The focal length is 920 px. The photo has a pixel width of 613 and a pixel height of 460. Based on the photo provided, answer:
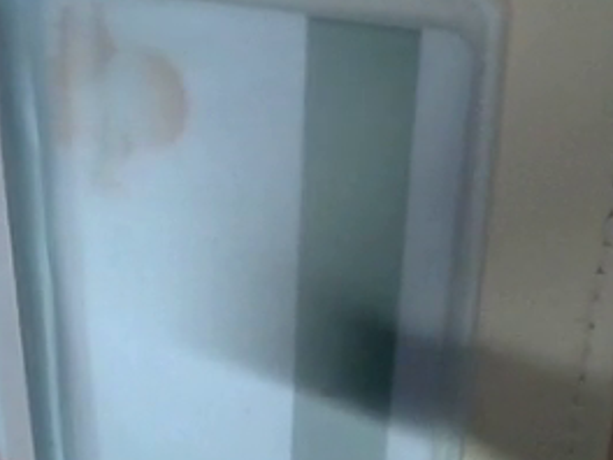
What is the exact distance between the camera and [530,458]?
0.334ft

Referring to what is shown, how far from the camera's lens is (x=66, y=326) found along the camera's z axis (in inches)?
5.04

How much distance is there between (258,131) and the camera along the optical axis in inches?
4.10

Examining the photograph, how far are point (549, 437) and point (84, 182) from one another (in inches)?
2.53

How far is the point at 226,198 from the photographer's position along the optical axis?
0.109 metres

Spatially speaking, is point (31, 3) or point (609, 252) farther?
point (31, 3)

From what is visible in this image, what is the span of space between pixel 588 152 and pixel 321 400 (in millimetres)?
45

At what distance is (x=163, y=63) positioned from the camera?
4.20 inches

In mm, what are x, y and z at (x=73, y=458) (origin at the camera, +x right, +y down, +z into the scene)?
(-36, 35, 137)

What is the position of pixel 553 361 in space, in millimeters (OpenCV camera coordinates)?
(26, 14, 97)

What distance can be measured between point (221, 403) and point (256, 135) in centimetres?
3.7

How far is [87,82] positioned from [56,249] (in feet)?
0.082

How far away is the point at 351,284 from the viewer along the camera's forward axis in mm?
105

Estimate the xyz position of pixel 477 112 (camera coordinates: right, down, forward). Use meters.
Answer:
(0.017, -0.012, 0.092)

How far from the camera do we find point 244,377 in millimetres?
117

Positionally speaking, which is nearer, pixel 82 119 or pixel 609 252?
pixel 609 252

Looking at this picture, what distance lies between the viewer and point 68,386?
13.2cm

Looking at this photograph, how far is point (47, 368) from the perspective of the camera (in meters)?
0.133

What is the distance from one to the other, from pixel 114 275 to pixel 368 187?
40 mm
